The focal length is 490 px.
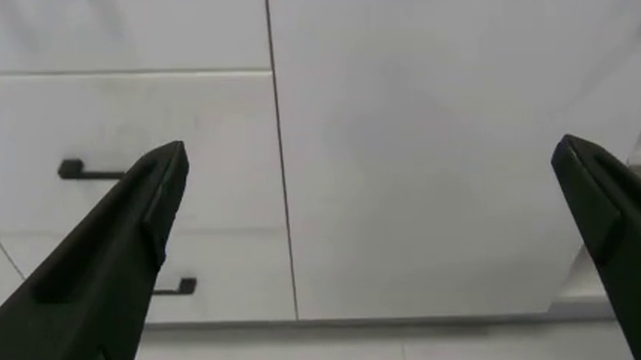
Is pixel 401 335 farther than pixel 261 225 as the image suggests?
Yes

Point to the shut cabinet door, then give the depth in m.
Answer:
(463, 104), 0.500 m

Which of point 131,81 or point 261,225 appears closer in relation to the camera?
point 131,81

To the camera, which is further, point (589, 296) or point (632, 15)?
point (589, 296)

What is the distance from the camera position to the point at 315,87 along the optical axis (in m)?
0.48

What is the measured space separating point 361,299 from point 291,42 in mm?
406

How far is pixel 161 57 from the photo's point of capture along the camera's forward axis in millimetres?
464

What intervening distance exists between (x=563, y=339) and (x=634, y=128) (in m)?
0.45

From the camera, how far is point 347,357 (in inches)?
31.65

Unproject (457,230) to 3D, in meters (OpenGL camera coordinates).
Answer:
(0.173, -0.064, -0.621)

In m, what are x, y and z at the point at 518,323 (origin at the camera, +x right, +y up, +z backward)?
(0.344, -0.249, -0.839)

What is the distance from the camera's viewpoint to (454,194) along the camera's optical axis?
22.89 inches

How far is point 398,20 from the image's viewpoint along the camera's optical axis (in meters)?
0.44

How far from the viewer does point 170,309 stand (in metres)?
0.72

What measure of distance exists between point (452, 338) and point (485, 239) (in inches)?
10.55

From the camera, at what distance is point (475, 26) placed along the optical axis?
0.45 m

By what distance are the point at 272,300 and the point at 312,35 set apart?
407mm

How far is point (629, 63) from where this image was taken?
47.2 centimetres
